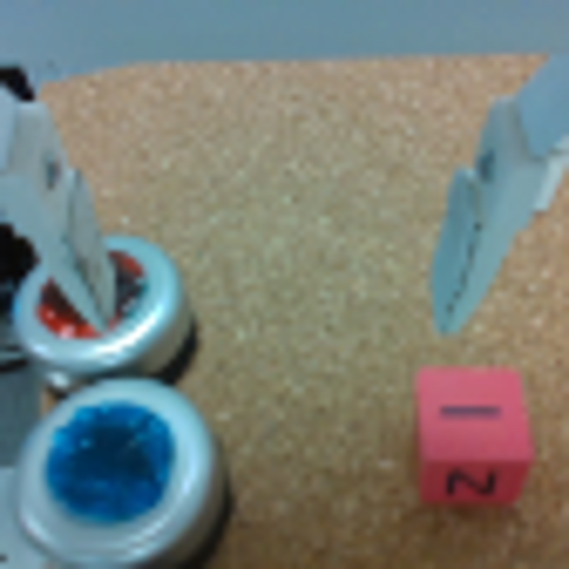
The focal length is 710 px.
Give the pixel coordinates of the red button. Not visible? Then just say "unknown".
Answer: column 71, row 321
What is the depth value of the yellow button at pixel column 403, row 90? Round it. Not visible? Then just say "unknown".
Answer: unknown
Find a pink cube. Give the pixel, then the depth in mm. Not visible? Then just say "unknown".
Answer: column 470, row 430, 233 millimetres
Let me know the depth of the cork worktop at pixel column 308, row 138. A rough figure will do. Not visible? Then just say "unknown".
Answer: 384 millimetres.
